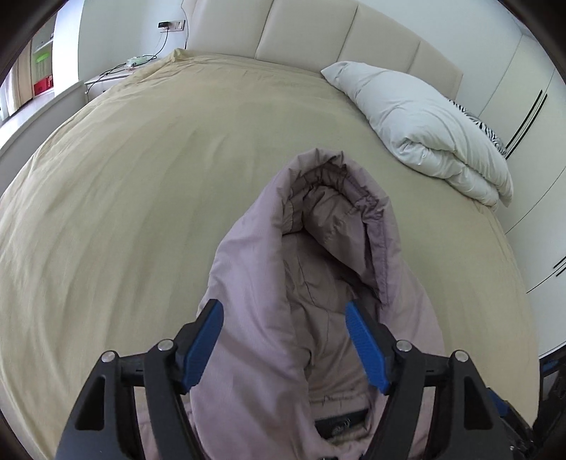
sensor-to-spot at 220,207 distance ... 237 mm.
nearest to cam (the spot at 330,402|the spot at 249,401) ... The spot at 249,401.
viewer distance to the spot at 312,131 ... 416 mm.
measured depth of the spot at 238,209 ... 243 mm.
the spot at 288,254 vs the spot at 413,133 nearer camera ... The spot at 288,254.
dist the spot at 330,402 to the spot at 288,254 ... 149 mm.
point-to-point distance the spot at 249,401–the spot at 238,209 ... 195 mm.
